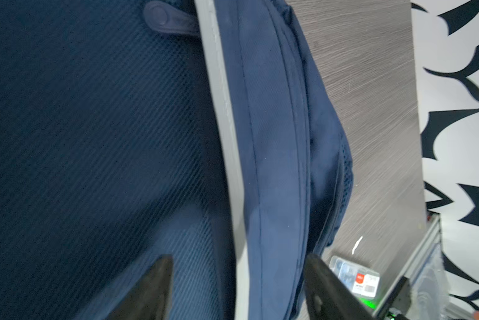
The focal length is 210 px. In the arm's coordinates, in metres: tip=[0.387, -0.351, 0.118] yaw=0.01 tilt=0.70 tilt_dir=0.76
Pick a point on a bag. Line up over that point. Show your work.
Bag: pixel (81, 176)
Going straight down, the gripper lands at: (212, 250)
Offset right in the picture ≈ -0.057 m
Offset up in the picture ≈ 0.041 m
Picture right, in the arm's axes = (cos(yaw), sin(yaw)) = (cos(0.01), sin(0.01)) = (1.000, 0.010)
Picture up, in the arm's axes = (-sin(yaw), cos(yaw)) = (-0.010, 1.000)
Move = offset right * picture right + offset up * picture up = -0.057 * (1.000, 0.010) + 0.041 * (-0.010, 1.000) = (-0.057, 0.040) m
Target = tip + move = (0.387, -0.351) + (-0.057, 0.040) = (0.330, -0.311) m
Length of the move = sqrt((-0.057)^2 + 0.040^2) = 0.070 m
Lined up before the move (within 0.02 m)? 0.070 >= 0.02, so no
